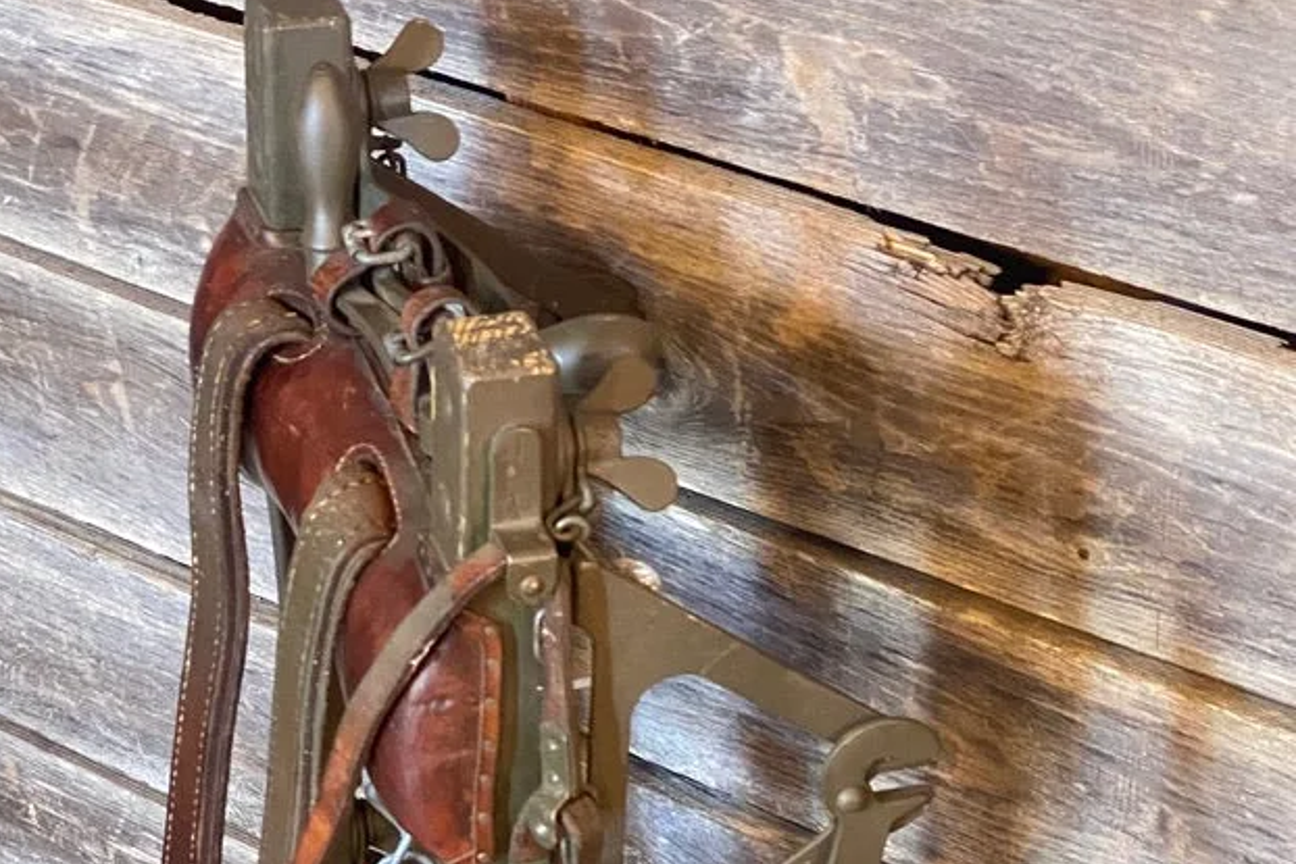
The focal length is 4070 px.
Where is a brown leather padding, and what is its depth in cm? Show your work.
Location: (294, 465)
Edges: (236, 209), (486, 862)
Apparent size = sqrt((486 - 236)**2 + (862 - 209)**2) = 699 px
Actual size ~ 25.1 cm
Depth = focal length * actual size / apparent size = 4070 * 25.1 / 699 = 146.1 cm
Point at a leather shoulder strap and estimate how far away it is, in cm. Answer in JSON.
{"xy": [198, 733], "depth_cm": 162.7}
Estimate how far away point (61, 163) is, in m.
1.821
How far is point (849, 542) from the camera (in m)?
1.632
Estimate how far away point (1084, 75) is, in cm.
145.4
